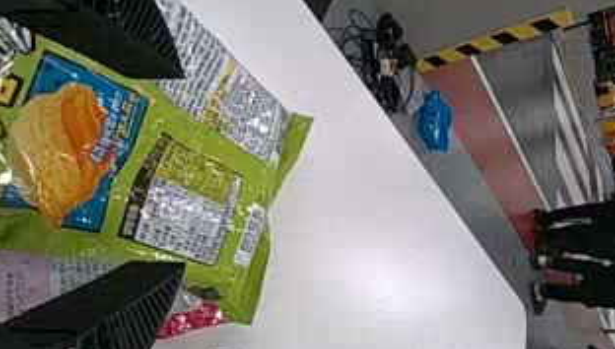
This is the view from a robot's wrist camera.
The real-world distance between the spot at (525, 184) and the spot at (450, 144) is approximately 5.4 feet.
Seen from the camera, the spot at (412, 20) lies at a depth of 7.2 feet.
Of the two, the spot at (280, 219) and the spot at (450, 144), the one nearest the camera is the spot at (280, 219).
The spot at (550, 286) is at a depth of 12.2 feet.
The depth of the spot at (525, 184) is 12.5 feet.
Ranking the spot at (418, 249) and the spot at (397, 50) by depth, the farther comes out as the spot at (397, 50).
